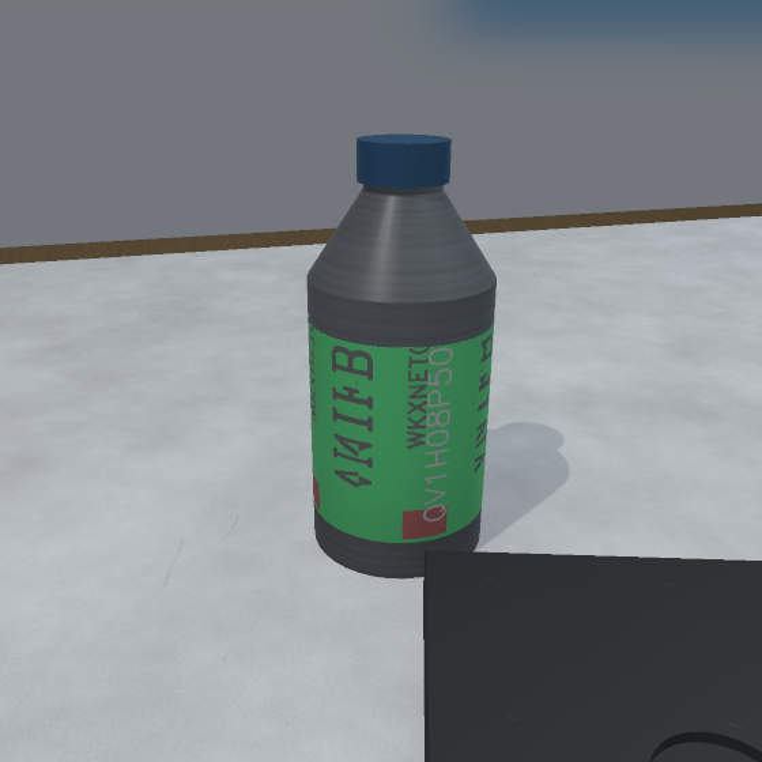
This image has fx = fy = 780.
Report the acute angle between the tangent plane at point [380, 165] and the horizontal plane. 90°.
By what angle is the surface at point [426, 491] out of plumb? 0°.
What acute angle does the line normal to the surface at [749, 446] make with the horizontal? 90°.
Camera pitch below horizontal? 23°.
